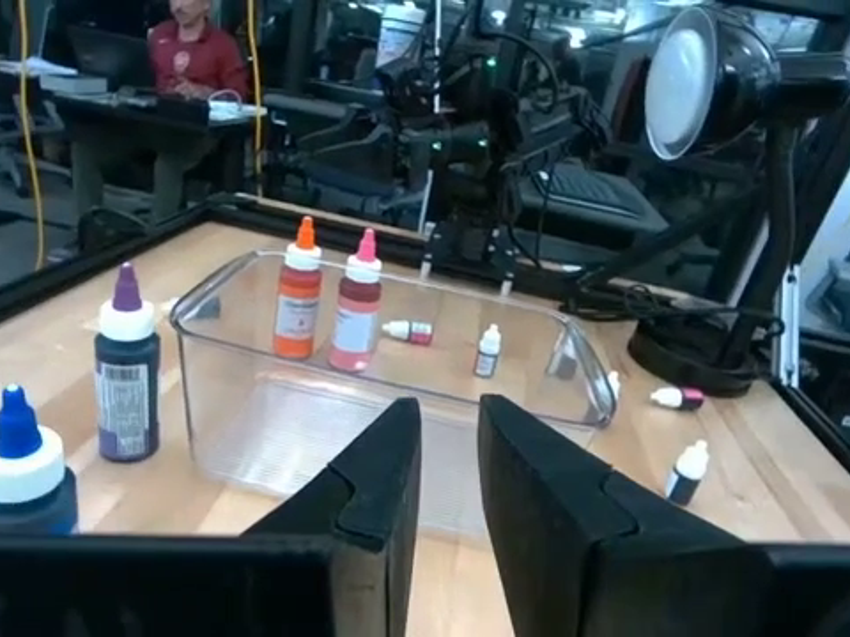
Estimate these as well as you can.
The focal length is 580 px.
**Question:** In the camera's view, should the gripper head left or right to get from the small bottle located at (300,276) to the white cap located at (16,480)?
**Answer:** left

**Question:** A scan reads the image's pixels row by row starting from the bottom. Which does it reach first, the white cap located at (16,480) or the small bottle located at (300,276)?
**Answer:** the white cap

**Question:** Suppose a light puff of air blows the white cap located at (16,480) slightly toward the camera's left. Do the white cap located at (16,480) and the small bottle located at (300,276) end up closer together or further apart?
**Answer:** further apart

